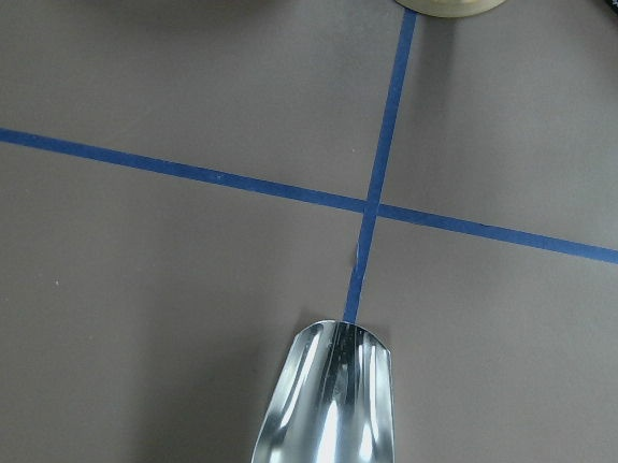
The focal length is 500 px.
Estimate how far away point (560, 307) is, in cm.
38.4
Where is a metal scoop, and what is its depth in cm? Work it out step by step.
Position in the image: (324, 453)
Endpoints: (266, 417), (391, 417)
Span in the image = 391 − 266 = 125 px
Actual span ≈ 9.0 cm
Depth = focal length × actual span / span in the image = 500 × 9.0 / 125 = 36.0 cm
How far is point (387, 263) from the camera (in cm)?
38.0
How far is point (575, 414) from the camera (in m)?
0.382
